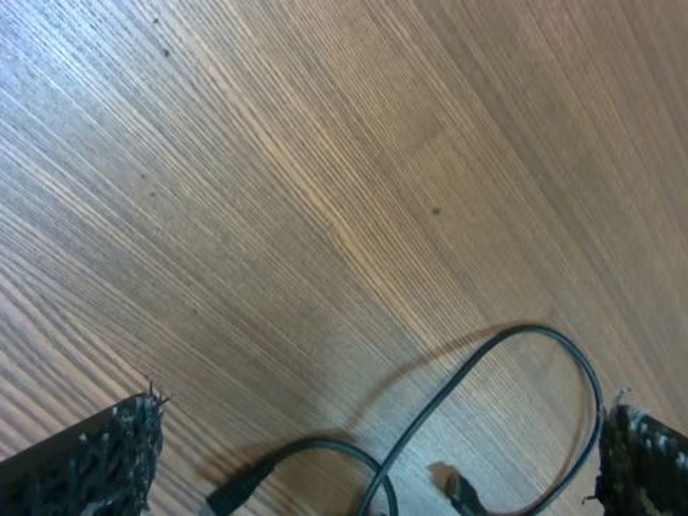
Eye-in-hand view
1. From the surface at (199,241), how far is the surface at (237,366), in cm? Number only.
7.3
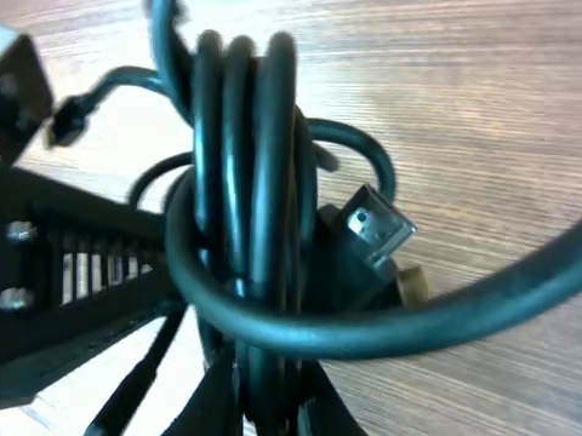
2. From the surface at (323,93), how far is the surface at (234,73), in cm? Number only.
20.6
